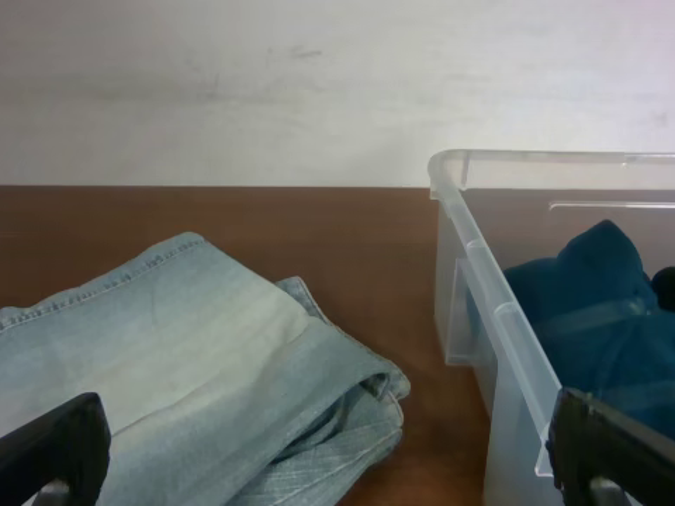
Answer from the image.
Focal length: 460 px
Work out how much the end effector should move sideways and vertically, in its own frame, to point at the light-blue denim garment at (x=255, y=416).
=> Left by 1.6 in, down by 4.5 in
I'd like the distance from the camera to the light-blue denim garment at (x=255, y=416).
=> 9.7 in
